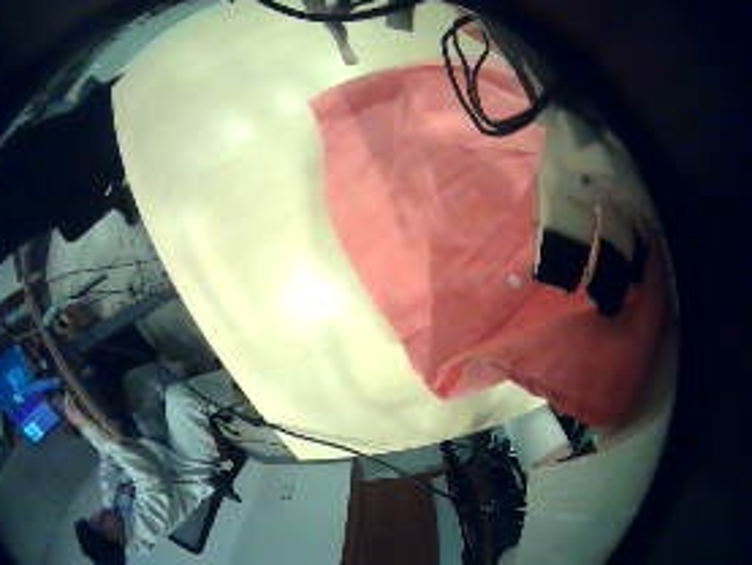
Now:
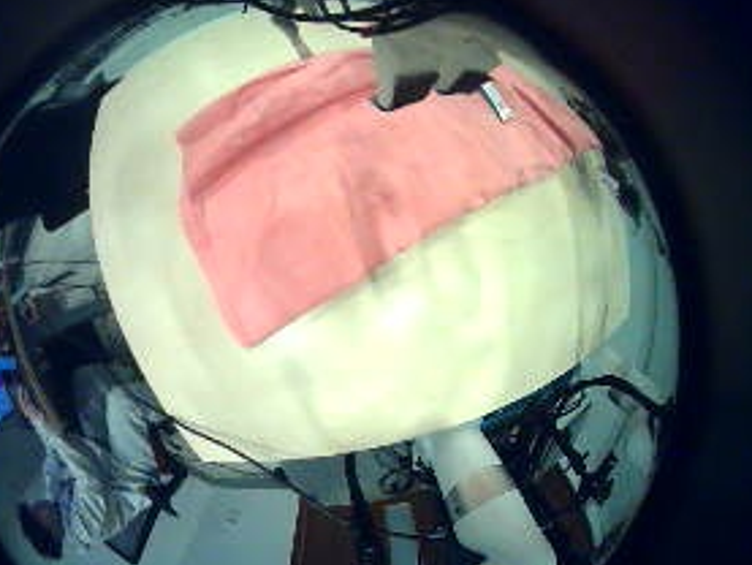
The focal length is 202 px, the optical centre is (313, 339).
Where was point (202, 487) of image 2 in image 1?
[257, 467]
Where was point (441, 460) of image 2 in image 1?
[524, 437]
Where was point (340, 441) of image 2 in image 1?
[446, 428]
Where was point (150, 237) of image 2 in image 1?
[246, 234]
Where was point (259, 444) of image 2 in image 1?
[367, 438]
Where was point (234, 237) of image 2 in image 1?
[381, 237]
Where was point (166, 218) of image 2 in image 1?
[270, 209]
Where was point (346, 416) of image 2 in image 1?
[458, 407]
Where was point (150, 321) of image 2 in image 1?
[252, 333]
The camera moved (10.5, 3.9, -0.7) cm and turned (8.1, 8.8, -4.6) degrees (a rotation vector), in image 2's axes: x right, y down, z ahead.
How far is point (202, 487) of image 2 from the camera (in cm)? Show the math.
In image 1: (257, 467)
Lens distortion: too large to triangulate
Depth ≈ 147.6 cm
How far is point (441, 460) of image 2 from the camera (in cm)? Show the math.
In image 1: (524, 437)
Lens distortion: too large to triangulate
Depth ≈ 22.9 cm
